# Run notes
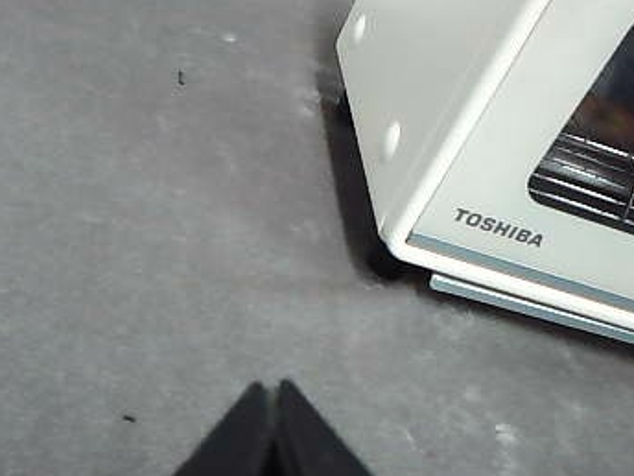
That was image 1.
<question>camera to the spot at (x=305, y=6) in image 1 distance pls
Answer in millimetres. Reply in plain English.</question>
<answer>Looks like 649 mm.</answer>
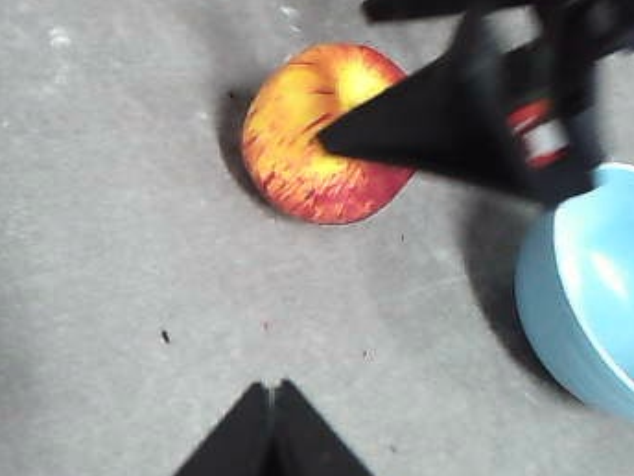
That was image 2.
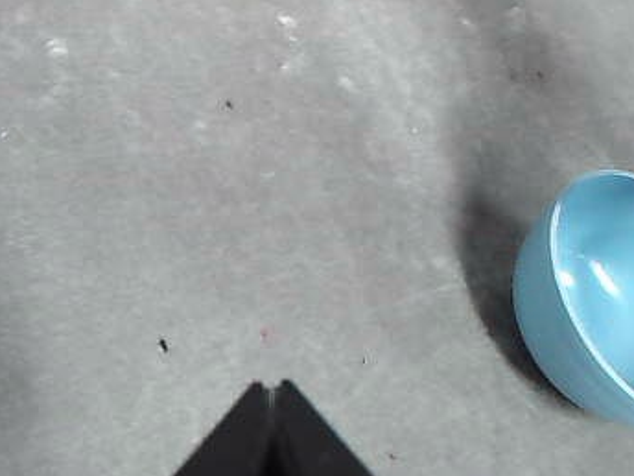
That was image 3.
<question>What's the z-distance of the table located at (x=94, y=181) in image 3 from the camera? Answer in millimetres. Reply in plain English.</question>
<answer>Somewhere near 336 mm.</answer>
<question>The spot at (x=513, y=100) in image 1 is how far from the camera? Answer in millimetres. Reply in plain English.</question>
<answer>Roughly 316 mm.</answer>
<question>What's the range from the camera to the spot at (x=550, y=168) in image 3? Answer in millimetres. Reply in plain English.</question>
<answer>I'd say 483 mm.</answer>
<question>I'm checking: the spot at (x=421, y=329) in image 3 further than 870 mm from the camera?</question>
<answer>No</answer>
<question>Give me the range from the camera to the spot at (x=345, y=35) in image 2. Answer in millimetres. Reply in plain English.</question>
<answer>Roughly 442 mm from the viewpoint.</answer>
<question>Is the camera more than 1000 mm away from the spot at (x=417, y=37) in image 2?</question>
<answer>No</answer>
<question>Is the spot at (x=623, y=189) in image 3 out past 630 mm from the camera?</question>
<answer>No</answer>
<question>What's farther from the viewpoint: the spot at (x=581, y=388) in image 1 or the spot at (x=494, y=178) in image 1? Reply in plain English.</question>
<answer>Looks like the spot at (x=581, y=388) in image 1.</answer>
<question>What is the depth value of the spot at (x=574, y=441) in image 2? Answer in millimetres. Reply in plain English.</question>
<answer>Maybe 398 mm.</answer>
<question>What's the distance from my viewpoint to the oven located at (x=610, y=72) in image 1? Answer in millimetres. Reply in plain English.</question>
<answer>Around 313 mm.</answer>
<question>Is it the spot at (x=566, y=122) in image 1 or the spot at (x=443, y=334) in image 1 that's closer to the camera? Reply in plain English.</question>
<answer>Looks like the spot at (x=566, y=122) in image 1.</answer>
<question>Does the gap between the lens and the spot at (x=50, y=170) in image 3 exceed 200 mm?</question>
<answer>Yes</answer>
